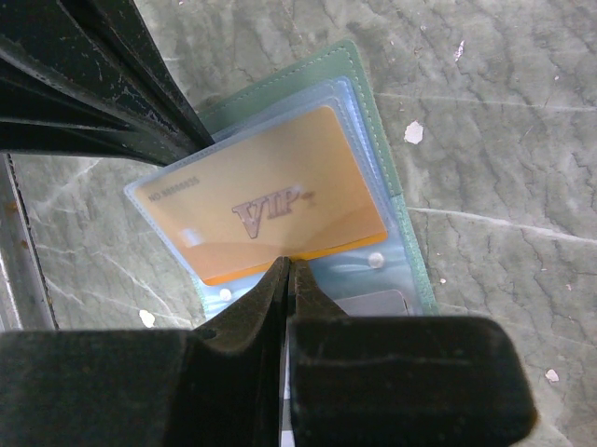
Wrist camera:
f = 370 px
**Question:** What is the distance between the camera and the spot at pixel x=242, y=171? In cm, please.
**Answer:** 14.4 cm

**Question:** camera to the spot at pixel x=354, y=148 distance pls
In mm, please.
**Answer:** 132 mm

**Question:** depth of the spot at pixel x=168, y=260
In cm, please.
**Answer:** 18.1 cm

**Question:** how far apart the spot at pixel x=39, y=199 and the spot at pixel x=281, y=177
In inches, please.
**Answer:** 6.3 in

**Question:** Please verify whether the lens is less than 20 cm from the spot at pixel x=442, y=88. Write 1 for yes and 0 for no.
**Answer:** 1

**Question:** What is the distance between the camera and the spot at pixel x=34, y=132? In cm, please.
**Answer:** 11.6 cm

